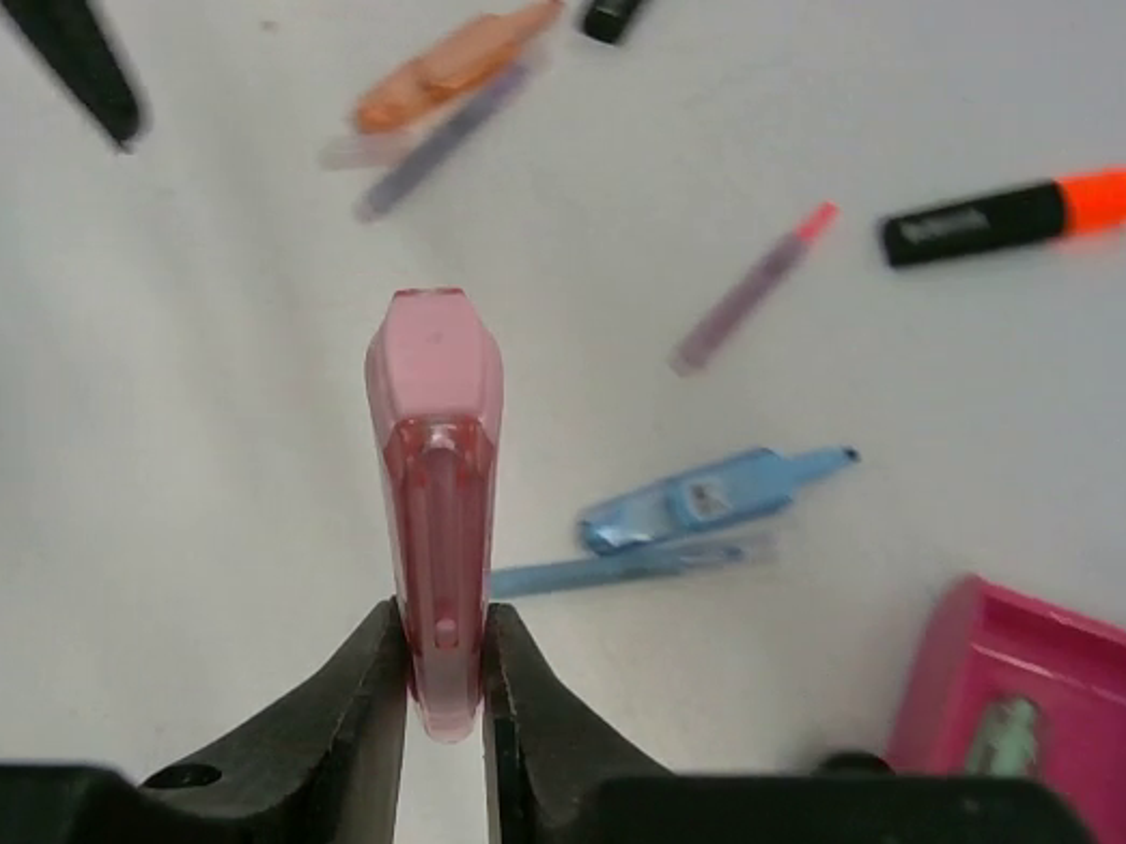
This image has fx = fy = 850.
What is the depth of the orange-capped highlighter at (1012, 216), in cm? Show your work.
Actual size: about 2.5 cm
Opposite edges: (1007, 191), (1018, 246)
Size in the image = sqrt((1018 - 1007)^2 + (246 - 191)^2) = 56 px
Distance from the camera = focal length * actual size / size in the image = 850 * 2.5 / 56 = 37.9 cm
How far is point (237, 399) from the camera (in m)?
0.373
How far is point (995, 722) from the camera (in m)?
0.302
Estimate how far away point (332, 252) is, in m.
0.387
